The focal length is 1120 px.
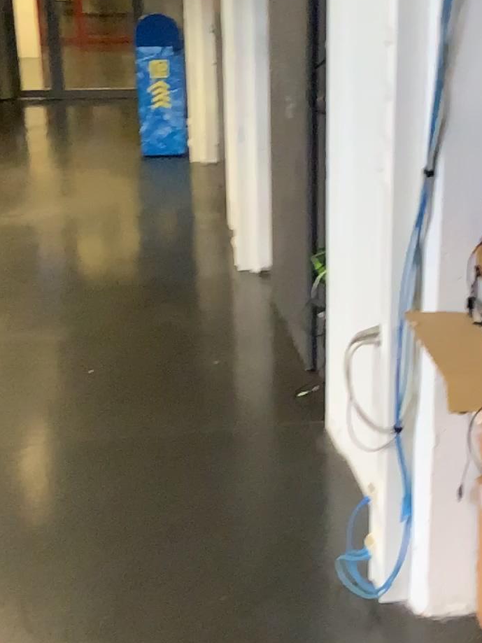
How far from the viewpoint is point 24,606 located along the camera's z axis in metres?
2.81

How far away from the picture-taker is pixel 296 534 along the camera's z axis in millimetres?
3116

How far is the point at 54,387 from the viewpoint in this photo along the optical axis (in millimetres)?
4264

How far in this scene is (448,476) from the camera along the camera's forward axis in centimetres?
259

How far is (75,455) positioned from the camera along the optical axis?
368 centimetres

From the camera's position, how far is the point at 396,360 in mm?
2569

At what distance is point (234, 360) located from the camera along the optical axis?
14.8ft

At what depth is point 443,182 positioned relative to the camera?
2.40 meters

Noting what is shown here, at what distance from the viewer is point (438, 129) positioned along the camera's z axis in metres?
2.38
